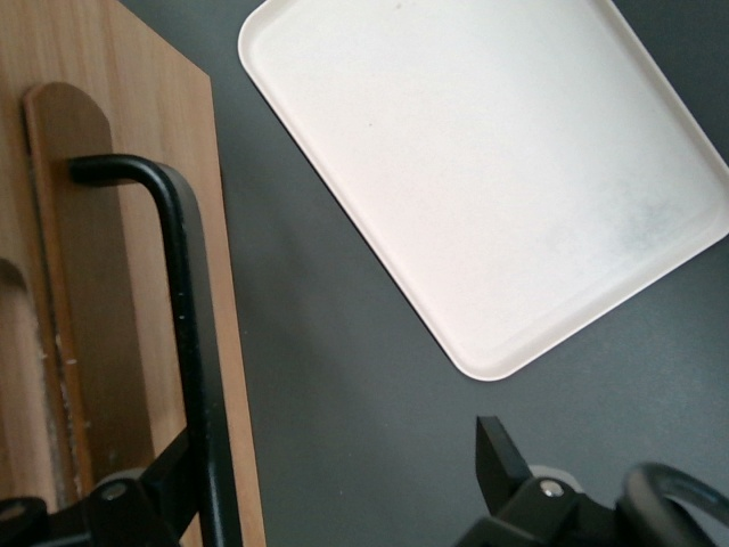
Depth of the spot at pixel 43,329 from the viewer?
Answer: 0.12m.
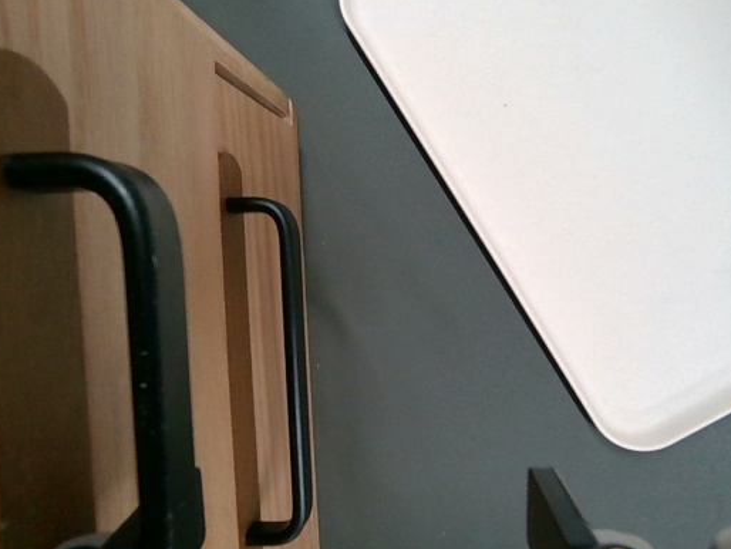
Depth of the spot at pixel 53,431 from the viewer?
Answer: 0.13m.
